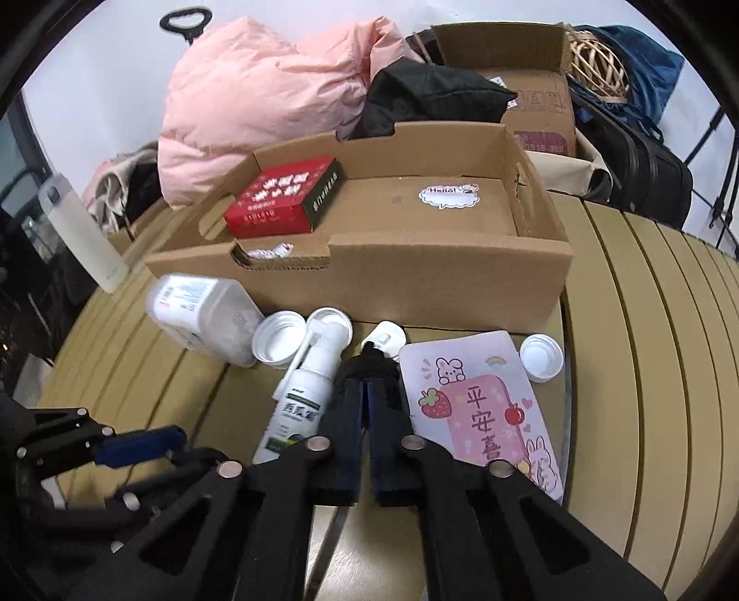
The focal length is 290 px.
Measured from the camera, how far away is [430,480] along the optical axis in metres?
0.063

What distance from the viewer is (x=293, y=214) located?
0.251 metres

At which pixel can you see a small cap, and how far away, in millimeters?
[541, 356], 142 millimeters

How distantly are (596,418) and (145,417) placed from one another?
33.1cm

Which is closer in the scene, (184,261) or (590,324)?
(590,324)

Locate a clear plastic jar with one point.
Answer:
(199,315)

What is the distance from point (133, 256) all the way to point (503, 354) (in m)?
0.570

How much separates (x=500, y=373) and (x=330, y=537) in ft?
0.408

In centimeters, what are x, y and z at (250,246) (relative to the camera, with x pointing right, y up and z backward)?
(-12.0, 7.0, -27.7)

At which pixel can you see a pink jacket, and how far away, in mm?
(263,102), 269 mm

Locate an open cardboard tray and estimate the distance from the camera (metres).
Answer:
[444,282], 0.149 metres

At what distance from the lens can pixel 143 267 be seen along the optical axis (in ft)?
1.128

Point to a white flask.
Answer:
(81, 236)

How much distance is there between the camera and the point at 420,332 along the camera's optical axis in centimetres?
18.0

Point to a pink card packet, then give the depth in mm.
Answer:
(485, 407), 123 mm

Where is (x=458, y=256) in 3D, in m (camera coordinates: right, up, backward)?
(0.046, 0.027, -0.131)

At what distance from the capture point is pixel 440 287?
15.3 cm

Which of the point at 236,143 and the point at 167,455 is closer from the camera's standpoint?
the point at 167,455

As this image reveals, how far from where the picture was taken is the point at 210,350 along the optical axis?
0.579 ft

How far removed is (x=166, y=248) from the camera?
8.49 inches

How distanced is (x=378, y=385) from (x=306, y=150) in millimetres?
297

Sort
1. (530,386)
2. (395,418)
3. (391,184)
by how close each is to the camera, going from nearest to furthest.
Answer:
(395,418)
(530,386)
(391,184)

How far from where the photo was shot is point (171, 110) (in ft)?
0.964
